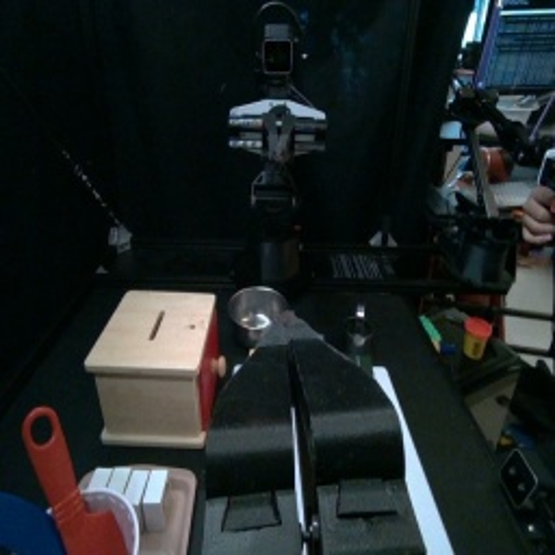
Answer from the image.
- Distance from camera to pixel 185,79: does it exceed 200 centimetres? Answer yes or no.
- No
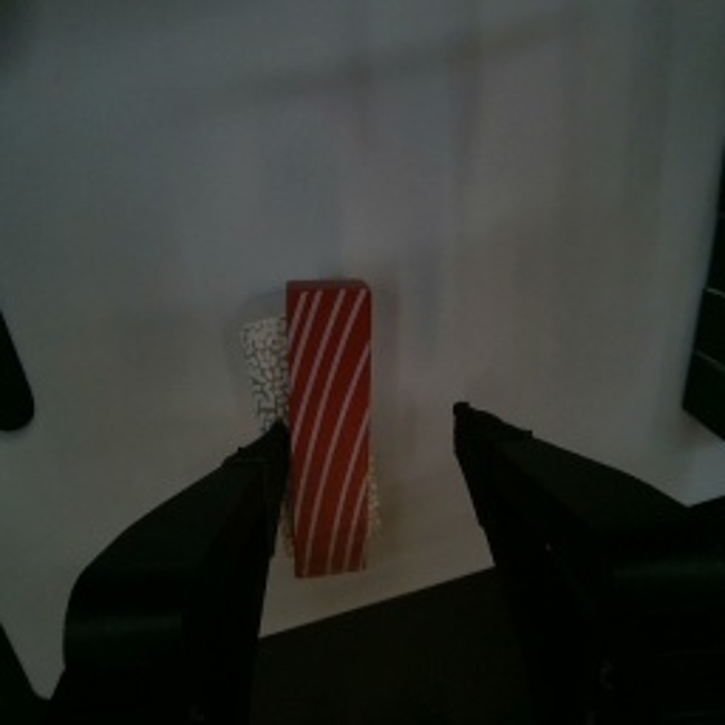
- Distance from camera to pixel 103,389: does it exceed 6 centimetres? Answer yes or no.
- Yes
